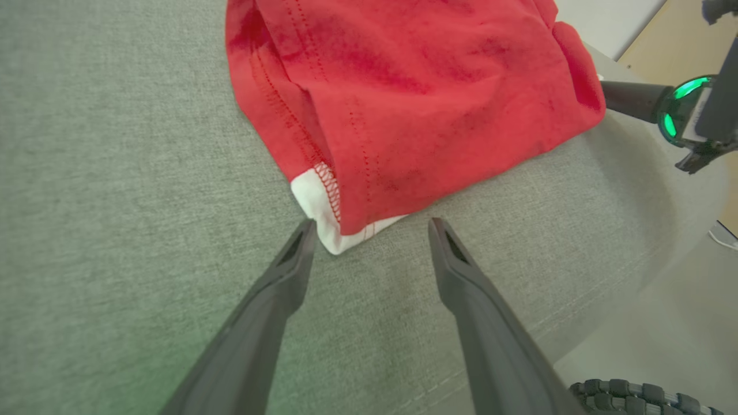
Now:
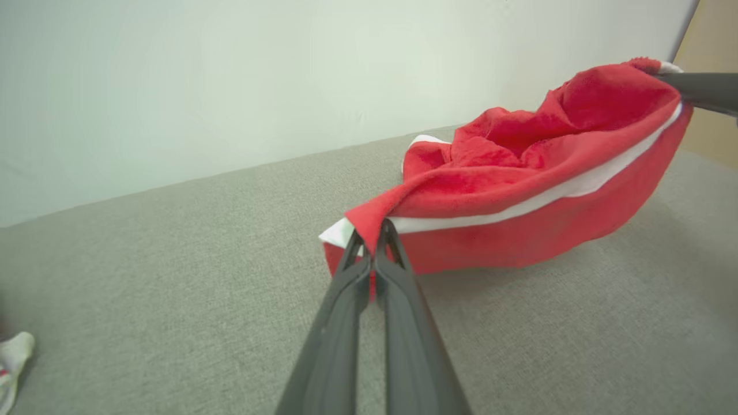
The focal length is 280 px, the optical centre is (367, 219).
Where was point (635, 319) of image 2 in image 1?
[532, 167]
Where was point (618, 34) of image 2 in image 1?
out of view
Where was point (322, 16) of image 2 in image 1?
out of view
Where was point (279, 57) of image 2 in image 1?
out of view
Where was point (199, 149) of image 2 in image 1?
out of view
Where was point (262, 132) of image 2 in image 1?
out of view
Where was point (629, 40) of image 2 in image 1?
out of view
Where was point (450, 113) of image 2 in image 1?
out of view
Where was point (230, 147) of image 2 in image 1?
out of view
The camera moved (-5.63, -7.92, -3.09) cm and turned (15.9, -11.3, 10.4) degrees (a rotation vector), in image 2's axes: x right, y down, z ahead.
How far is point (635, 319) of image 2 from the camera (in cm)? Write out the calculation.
Match in image 1: (532, 167)
Lens distortion: too large to triangulate
Depth by eye ~ 18.6 cm
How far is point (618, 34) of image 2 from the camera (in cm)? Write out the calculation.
Match in image 1: out of view, so can't triangulate
Depth by eye ~ 76.8 cm
